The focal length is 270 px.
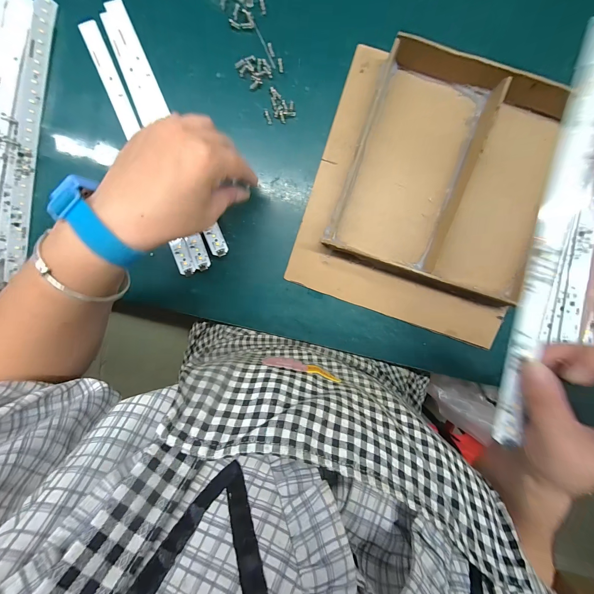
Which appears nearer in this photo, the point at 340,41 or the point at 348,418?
the point at 348,418

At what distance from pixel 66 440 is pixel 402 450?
8.58 inches

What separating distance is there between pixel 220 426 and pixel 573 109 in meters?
0.308

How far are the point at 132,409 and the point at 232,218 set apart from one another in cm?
21.5

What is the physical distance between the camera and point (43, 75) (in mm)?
291

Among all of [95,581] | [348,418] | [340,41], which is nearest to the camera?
[95,581]

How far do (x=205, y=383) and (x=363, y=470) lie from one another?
11.9 centimetres

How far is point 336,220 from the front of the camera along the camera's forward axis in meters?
0.298

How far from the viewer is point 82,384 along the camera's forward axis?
21.5 cm

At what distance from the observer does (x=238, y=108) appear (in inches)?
11.45

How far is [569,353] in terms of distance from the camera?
7.45 inches

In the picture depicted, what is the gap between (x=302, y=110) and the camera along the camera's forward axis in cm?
28.9

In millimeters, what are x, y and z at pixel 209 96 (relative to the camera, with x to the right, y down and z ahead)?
(-96, -219, 290)

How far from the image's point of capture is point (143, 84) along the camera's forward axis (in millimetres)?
291

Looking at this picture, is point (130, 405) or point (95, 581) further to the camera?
point (130, 405)

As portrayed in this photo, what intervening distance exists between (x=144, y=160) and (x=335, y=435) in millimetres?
226

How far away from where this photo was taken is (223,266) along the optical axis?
1.019 ft

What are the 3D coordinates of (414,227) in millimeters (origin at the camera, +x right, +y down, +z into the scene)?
(132, -78, 298)

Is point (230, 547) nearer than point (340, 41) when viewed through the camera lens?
Yes

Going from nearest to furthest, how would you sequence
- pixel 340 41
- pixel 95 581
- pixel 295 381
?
pixel 95 581 < pixel 295 381 < pixel 340 41

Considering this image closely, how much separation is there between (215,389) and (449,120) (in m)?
0.347

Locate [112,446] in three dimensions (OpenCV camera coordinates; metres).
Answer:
(-0.101, 0.082, 0.145)

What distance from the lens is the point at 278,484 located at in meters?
0.144
